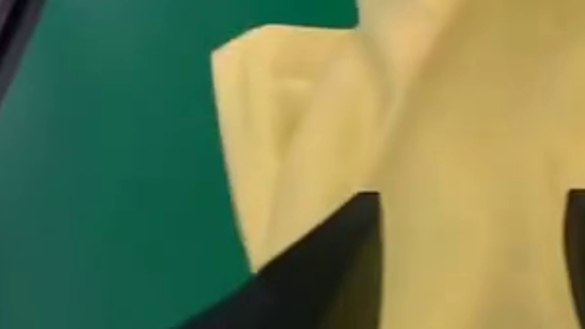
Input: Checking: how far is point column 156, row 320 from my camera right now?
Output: ~178mm
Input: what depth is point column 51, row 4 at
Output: ~248mm
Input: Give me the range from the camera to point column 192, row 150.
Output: ~201mm
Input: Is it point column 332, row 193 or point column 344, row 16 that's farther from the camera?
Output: Point column 344, row 16
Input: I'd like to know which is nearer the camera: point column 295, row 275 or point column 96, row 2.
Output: Point column 295, row 275
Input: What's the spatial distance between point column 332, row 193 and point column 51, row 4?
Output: ~147mm
